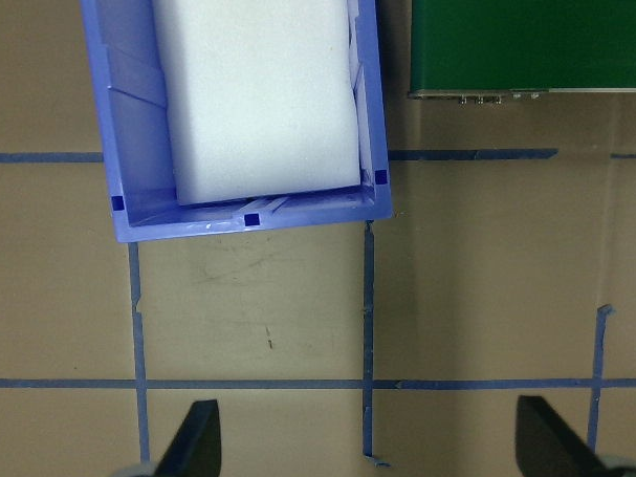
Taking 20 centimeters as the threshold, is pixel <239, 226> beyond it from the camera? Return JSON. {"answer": true}
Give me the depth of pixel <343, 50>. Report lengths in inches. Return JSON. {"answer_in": 16.9}
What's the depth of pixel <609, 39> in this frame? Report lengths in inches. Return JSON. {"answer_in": 15.0}
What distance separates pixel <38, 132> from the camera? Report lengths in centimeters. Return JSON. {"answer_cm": 48.3}
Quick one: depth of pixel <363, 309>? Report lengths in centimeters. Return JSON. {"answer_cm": 50.0}
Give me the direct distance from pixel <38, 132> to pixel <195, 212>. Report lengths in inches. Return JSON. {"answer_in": 7.6}
